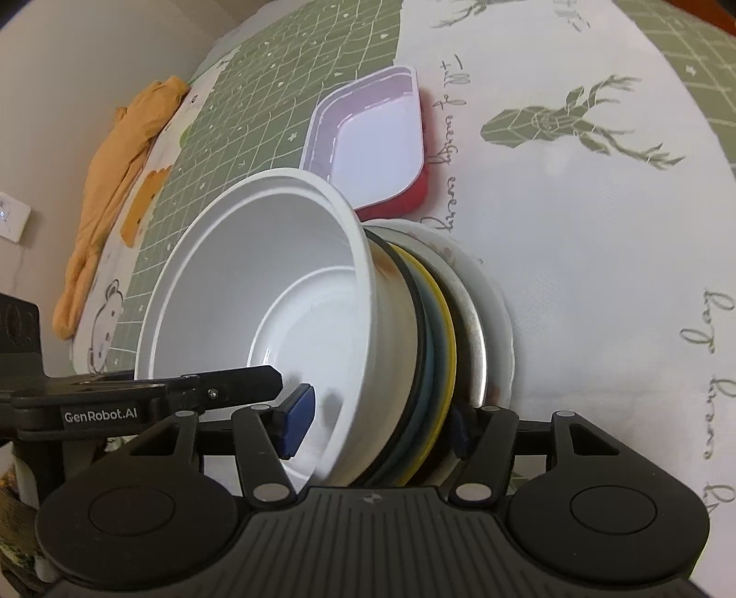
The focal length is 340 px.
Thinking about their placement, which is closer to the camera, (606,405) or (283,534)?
(283,534)

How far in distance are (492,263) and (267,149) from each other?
1.083 feet

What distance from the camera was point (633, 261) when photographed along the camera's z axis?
0.162 meters

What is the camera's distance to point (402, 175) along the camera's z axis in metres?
0.270

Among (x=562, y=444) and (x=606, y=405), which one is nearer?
(x=562, y=444)

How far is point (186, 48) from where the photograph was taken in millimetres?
1015

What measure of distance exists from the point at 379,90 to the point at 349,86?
0.032m

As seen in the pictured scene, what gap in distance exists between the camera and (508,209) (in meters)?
0.216

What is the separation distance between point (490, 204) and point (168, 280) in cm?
20.8

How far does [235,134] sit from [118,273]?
397 mm

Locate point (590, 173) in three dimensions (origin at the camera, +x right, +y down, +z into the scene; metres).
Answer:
(0.151, -0.094, 0.189)

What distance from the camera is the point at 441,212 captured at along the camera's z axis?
24.1cm

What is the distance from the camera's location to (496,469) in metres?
0.062

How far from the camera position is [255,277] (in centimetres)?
16.2

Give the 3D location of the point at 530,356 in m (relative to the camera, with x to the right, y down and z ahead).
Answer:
(0.091, 0.026, 0.182)

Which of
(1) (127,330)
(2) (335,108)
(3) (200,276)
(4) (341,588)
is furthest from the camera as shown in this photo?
(1) (127,330)

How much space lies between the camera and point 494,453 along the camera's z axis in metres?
0.068
